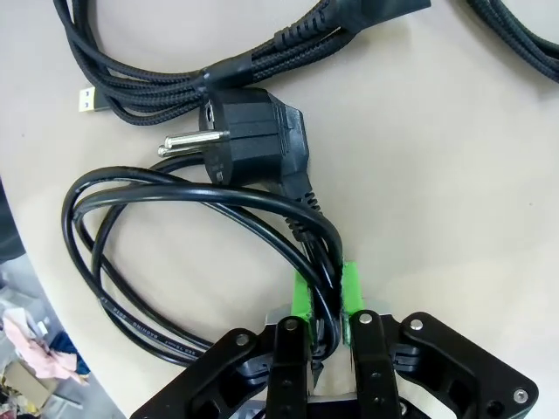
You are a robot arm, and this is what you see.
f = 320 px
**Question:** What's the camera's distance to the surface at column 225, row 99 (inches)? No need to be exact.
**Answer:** 4 in

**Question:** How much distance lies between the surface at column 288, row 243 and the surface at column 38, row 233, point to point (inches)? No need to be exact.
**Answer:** 7 in

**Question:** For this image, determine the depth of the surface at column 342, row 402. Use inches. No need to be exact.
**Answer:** 3 in

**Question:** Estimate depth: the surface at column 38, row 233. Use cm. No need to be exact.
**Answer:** 18 cm

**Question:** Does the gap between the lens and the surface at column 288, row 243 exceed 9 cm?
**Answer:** yes

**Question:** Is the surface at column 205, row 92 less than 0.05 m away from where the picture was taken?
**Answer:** no

